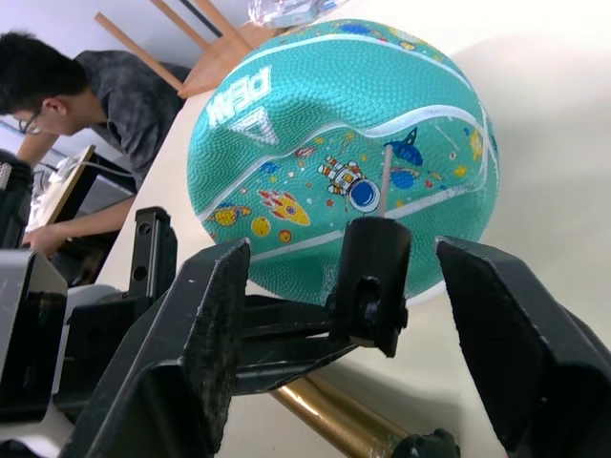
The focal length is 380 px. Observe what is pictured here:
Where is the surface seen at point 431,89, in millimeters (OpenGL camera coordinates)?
(50, 55, -149)

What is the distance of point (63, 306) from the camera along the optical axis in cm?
12.5

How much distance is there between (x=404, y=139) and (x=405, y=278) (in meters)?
0.063

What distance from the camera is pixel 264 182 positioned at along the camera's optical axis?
22.6cm

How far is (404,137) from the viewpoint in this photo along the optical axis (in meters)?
0.149

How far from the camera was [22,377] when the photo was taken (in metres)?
0.107

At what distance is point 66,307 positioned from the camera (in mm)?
127

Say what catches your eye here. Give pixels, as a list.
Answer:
- needle [384,176]

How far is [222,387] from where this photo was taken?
7.3cm

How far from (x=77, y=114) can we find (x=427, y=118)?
1.088 meters

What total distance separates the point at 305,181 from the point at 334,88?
7.5 cm

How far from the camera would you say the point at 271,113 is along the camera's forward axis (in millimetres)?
168

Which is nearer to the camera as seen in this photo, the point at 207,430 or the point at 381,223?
the point at 207,430

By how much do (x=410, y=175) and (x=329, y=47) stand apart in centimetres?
6.7

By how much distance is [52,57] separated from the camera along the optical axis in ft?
3.028

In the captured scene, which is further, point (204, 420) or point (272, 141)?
point (272, 141)

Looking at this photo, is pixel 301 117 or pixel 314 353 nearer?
pixel 314 353

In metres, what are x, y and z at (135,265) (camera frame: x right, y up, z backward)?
(-0.071, -0.016, -0.156)
